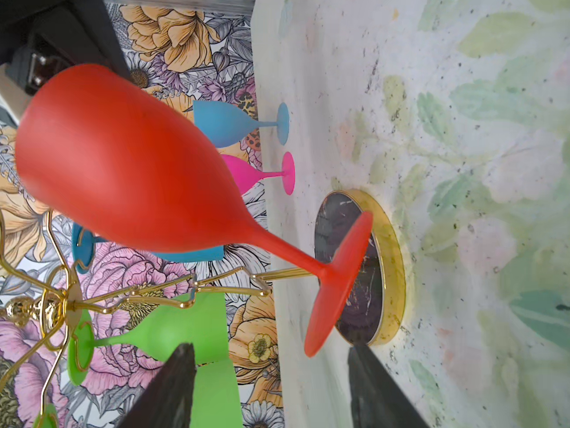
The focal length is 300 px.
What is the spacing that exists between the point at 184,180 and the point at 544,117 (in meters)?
0.18

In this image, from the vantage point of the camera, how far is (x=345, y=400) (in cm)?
40.4

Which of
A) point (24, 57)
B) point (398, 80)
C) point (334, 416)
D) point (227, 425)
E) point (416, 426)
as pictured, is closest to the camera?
point (416, 426)

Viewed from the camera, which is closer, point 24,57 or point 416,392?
point 24,57

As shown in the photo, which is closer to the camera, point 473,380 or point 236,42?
point 473,380

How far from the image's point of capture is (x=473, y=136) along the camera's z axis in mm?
195

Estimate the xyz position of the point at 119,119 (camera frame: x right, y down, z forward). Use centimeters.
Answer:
(-8.0, -4.3, 13.7)

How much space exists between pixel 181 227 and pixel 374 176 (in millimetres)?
210

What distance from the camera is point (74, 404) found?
0.63 meters

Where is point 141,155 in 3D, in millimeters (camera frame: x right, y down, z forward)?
(-68, -26, 137)

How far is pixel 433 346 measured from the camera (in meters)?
0.25

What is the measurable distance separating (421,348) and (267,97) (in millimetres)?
556

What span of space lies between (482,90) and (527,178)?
0.06 m

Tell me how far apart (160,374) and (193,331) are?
0.950ft

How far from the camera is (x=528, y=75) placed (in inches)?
6.31

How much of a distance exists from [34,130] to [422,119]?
248 millimetres

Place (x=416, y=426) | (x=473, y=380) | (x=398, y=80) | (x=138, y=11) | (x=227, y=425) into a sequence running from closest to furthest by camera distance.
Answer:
(x=416, y=426)
(x=473, y=380)
(x=398, y=80)
(x=227, y=425)
(x=138, y=11)

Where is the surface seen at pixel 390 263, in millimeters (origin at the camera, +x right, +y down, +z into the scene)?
(91, 38, 267)

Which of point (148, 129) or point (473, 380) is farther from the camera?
point (473, 380)

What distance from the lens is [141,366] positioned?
2.193ft

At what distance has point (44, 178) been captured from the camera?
0.14 metres

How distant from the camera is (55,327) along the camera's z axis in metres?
0.24

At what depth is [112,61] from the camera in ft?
0.56
